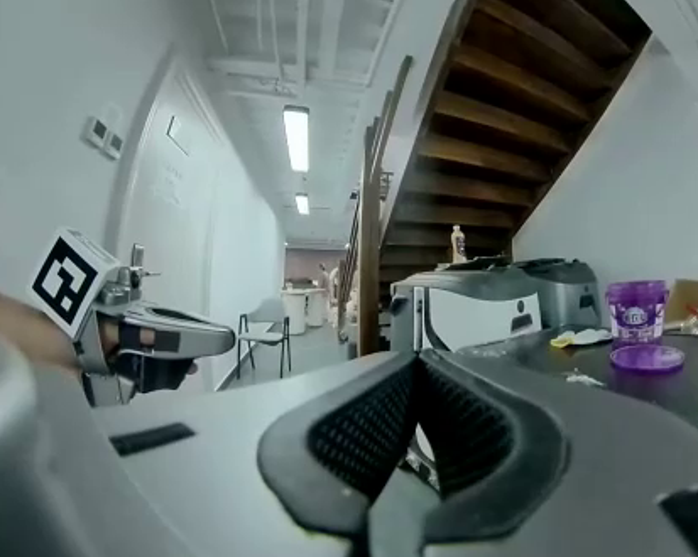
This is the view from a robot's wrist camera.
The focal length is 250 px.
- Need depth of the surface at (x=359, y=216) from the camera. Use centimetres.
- About 204.6cm from the camera.
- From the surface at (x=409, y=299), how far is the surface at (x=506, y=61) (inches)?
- roughly 54.4in
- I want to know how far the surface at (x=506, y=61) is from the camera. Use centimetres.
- The surface at (x=506, y=61) sits about 87.1cm away.
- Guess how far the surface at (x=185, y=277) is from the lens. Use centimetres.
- About 169.1cm from the camera.
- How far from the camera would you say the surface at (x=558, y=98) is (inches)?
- 36.7in.
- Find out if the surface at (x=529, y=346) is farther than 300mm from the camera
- yes
